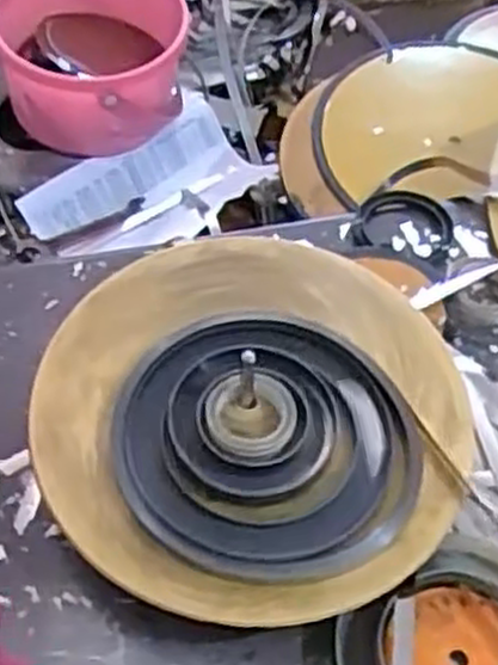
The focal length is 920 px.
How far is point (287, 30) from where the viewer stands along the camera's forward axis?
1215 millimetres

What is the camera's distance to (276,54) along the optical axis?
1223 millimetres

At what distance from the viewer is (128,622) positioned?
592 mm

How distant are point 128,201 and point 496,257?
1.445 ft

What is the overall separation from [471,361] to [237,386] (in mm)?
202

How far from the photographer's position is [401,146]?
1.01 metres

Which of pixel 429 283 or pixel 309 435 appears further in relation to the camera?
pixel 429 283

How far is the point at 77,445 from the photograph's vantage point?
0.59 m

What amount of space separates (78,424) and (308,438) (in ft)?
0.50

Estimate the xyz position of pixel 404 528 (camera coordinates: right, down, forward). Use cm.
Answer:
(9.4, 11.9, 57.1)

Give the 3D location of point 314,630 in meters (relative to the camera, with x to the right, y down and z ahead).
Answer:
(0.041, 0.188, 0.590)

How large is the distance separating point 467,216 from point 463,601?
35.0 centimetres

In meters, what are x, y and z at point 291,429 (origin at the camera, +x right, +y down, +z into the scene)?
(0.027, 0.063, 0.601)

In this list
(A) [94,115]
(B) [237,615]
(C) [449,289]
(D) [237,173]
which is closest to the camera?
(B) [237,615]

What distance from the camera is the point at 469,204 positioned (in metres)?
0.82

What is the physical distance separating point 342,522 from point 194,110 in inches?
26.87

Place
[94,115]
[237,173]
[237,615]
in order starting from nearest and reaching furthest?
1. [237,615]
2. [94,115]
3. [237,173]

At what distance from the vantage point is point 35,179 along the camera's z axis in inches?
40.50

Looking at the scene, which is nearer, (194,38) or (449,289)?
(449,289)

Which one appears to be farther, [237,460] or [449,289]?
[449,289]

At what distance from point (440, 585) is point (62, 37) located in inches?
30.70

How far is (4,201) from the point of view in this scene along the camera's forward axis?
1.02m

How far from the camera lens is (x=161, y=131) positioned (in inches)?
41.77
